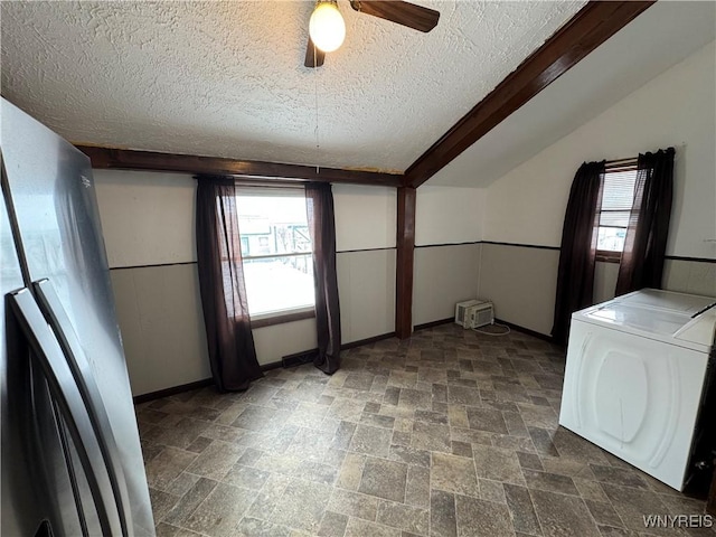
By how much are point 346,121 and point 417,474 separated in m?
2.41

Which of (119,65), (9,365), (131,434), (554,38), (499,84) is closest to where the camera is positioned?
(9,365)

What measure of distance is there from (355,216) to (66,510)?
2.90 m

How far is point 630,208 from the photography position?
2701 mm

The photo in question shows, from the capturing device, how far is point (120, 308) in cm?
227

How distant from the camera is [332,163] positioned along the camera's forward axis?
2.68 m

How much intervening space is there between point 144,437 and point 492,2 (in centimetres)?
338

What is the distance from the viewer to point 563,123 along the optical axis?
2.79 meters

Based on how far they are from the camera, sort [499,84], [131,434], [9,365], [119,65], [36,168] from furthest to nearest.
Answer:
1. [499,84]
2. [119,65]
3. [131,434]
4. [36,168]
5. [9,365]

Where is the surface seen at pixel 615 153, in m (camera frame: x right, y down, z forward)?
(2.51, -1.12, 2.75)

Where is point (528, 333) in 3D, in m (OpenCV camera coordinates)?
(2.22, 0.85, 3.68)

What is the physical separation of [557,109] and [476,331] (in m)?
2.63

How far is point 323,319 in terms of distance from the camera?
299 centimetres

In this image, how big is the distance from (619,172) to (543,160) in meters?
0.75

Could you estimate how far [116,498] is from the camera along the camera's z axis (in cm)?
59

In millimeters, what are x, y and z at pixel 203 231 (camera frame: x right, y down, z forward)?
(-1303, -315, 2375)

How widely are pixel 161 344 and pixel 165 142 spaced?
164 cm

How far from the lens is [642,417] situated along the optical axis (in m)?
1.69

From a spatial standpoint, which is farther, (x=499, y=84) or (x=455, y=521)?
(x=499, y=84)

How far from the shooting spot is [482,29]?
4.88ft

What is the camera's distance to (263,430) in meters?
2.11

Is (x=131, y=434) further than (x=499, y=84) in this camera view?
No

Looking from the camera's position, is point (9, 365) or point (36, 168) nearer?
point (9, 365)
